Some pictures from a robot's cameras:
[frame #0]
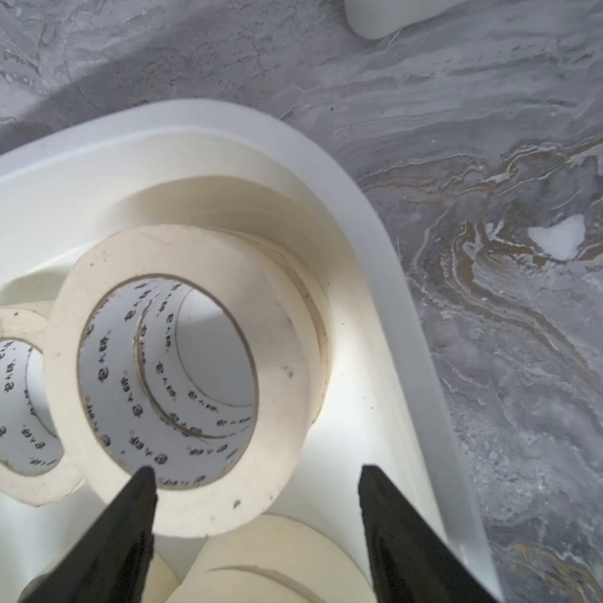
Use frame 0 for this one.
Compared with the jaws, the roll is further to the left in the image.
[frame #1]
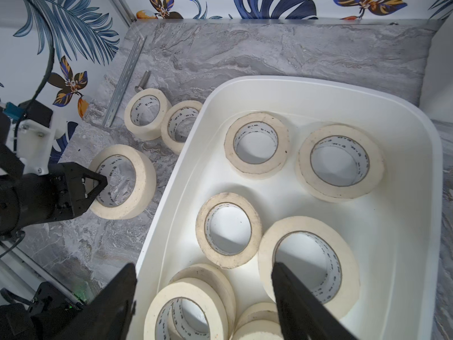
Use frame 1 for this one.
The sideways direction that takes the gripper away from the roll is left.
